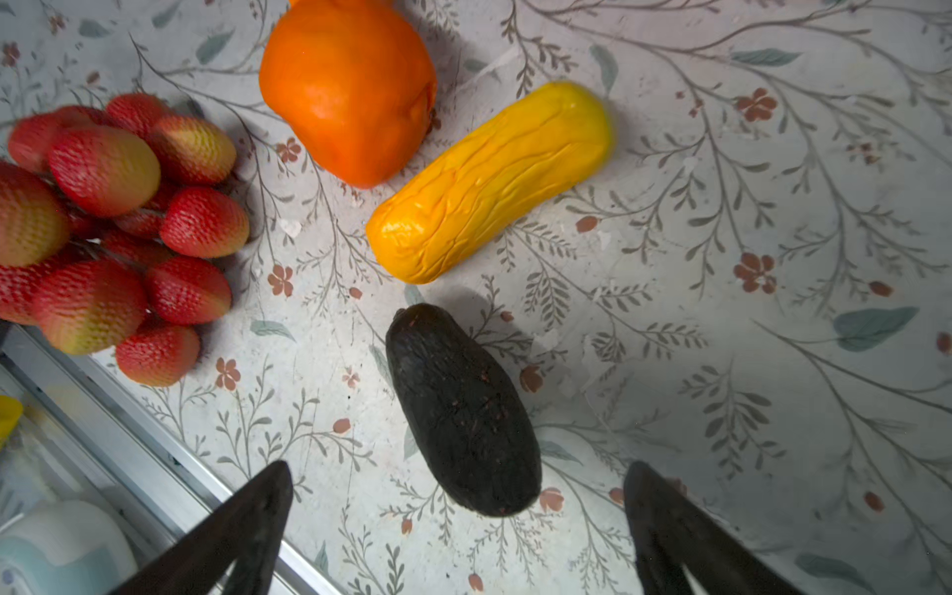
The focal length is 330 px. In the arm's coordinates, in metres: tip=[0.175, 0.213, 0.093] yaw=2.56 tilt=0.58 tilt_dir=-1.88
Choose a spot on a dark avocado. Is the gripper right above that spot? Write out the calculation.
Dark avocado: pixel (464, 410)
Where the gripper would land: (472, 437)
Gap right in the image ≈ -0.003 m
Gap up in the image ≈ 0.010 m
Image right, in the arm's axes = (cos(yaw), sin(yaw)) = (cos(2.56), sin(2.56)) = (-0.836, 0.549)
Image up, in the arm's axes = (-sin(yaw), cos(yaw)) = (-0.549, -0.836)
Move = gap right · image right + gap up · image up = -0.003 · (-0.836, 0.549) + 0.010 · (-0.549, -0.836) = (-0.003, -0.010) m
Target = tip + move = (0.175, 0.213) + (-0.003, -0.010) = (0.172, 0.203) m
Length of the move = √((-0.003)² + (-0.010)²) = 0.010 m
Lined up (within 0.02 m)? 0.010 < 0.02, so yes
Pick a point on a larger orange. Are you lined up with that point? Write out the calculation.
Larger orange: pixel (348, 75)
Where the gripper would land: (472, 437)
Gap right in the image ≈ -0.042 m
Gap up in the image ≈ 0.129 m
Image right, in the arm's axes = (cos(yaw), sin(yaw)) = (cos(2.56), sin(2.56)) = (-0.836, 0.549)
Image up, in the arm's axes = (-sin(yaw), cos(yaw)) = (-0.549, -0.836)
Move = gap right · image right + gap up · image up = -0.042 · (-0.836, 0.549) + 0.129 · (-0.549, -0.836) = (-0.036, -0.131) m
Target = tip + move = (0.175, 0.213) + (-0.036, -0.131) = (0.139, 0.082) m
Length of the move = √((-0.036)² + (-0.131)²) = 0.136 m
Lined up (within 0.02 m)? 0.136 ≥ 0.02, so no
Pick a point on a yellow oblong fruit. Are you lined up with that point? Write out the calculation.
Yellow oblong fruit: pixel (543, 145)
Where the gripper would land: (472, 437)
Gap right in the image ≈ 0.031 m
Gap up in the image ≈ 0.109 m
Image right, in the arm's axes = (cos(yaw), sin(yaw)) = (cos(2.56), sin(2.56)) = (-0.836, 0.549)
Image up, in the arm's axes = (-sin(yaw), cos(yaw)) = (-0.549, -0.836)
Move = gap right · image right + gap up · image up = 0.031 · (-0.836, 0.549) + 0.109 · (-0.549, -0.836) = (-0.086, -0.074) m
Target = tip + move = (0.175, 0.213) + (-0.086, -0.074) = (0.089, 0.139) m
Length of the move = √((-0.086)² + (-0.074)²) = 0.113 m
Lined up (within 0.02 m)? 0.113 ≥ 0.02, so no
